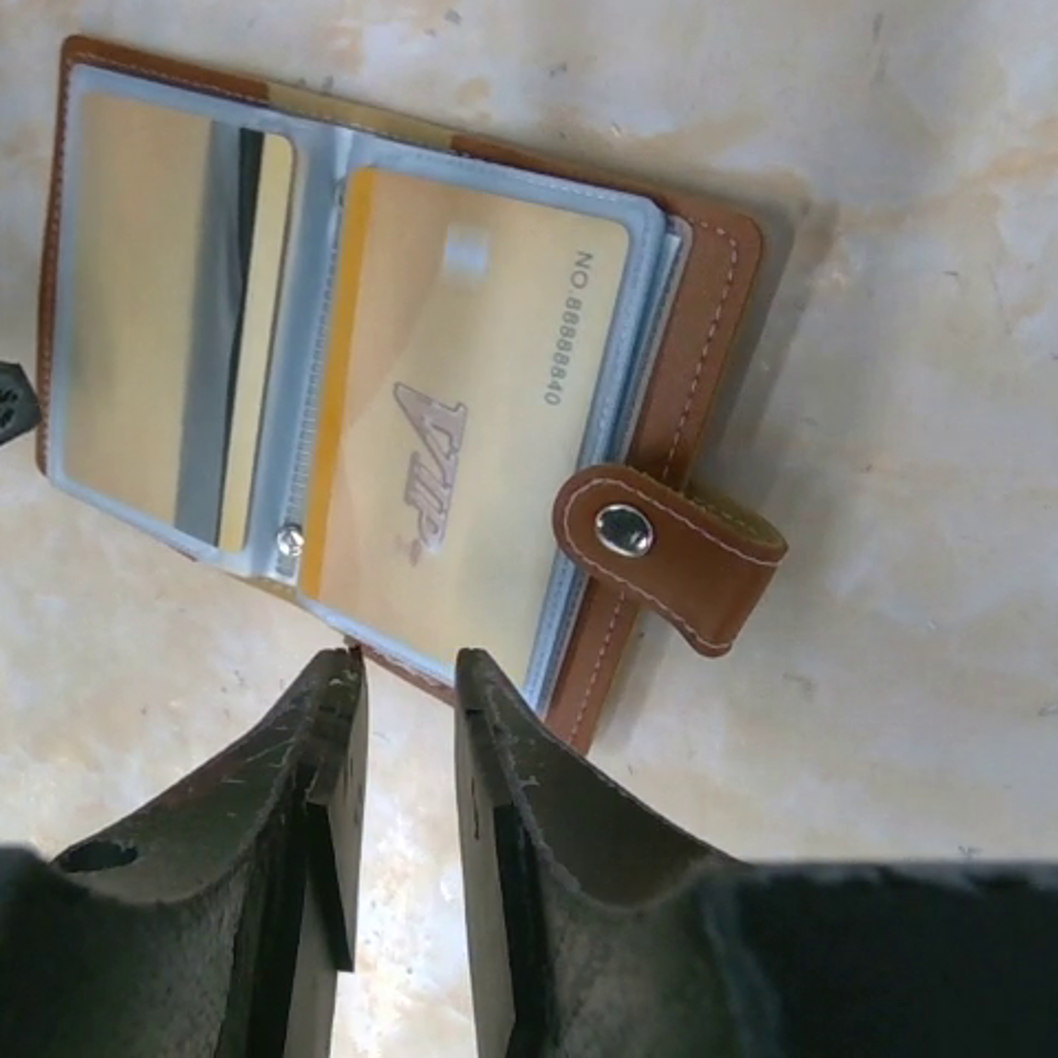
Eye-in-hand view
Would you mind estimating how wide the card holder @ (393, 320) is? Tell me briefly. About 97 millimeters across.
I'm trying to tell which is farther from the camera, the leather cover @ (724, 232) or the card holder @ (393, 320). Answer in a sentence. The card holder lies farther out.
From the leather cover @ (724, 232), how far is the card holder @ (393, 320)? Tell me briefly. About 58 millimeters apart.
